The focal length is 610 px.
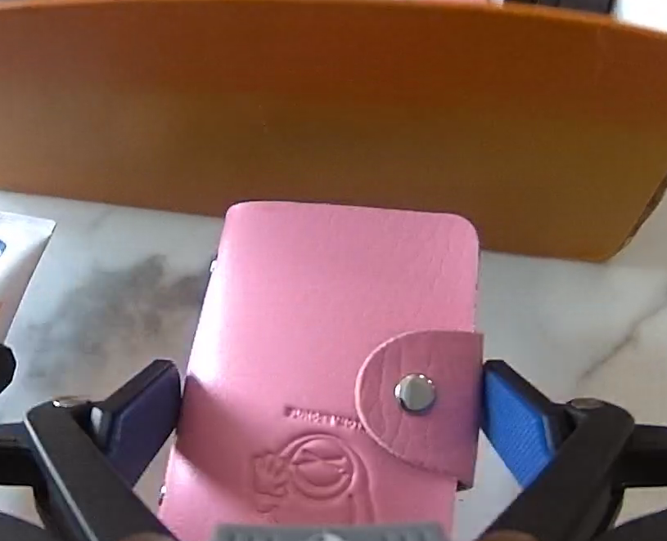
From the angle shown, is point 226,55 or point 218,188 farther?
point 218,188

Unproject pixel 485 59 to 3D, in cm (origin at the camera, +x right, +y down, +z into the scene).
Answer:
(3.5, -4.8, 13.0)

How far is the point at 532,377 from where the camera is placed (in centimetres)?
19.6

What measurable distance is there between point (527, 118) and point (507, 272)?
0.259ft

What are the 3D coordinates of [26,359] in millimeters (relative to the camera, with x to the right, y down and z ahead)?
(-118, 35, 213)

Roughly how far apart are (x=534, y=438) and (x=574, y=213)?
0.11 meters

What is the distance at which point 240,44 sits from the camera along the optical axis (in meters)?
0.14

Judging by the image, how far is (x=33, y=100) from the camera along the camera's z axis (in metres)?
0.18

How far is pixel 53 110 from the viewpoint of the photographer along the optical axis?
179mm

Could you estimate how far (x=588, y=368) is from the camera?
0.640 feet

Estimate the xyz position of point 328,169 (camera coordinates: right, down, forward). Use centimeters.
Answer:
(-0.2, -3.1, 18.4)

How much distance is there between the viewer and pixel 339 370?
123 millimetres

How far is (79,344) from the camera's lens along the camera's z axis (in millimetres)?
214

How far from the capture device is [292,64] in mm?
144

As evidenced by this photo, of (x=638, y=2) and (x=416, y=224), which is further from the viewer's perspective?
(x=638, y=2)

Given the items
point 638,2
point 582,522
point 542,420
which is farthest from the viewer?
point 638,2

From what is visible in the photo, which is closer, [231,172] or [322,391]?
[322,391]

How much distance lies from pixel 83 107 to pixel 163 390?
0.10m

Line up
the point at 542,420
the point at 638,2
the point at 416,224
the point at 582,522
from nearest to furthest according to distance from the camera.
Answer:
1. the point at 582,522
2. the point at 542,420
3. the point at 416,224
4. the point at 638,2

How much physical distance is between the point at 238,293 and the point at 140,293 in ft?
0.34

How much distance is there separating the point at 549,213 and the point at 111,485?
0.15 meters

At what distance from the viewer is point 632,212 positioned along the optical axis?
17.2 centimetres

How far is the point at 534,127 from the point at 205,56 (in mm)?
87
